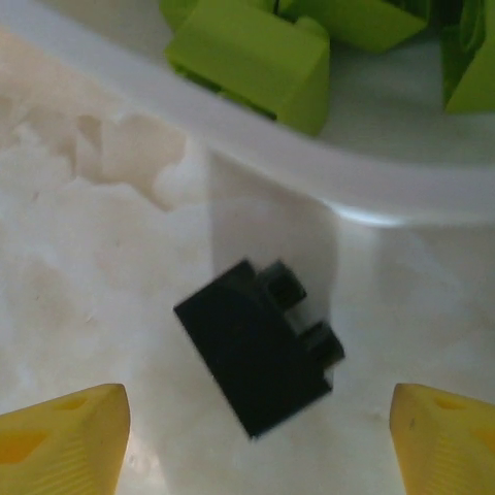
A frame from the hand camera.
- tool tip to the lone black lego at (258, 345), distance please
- 0.021 m.
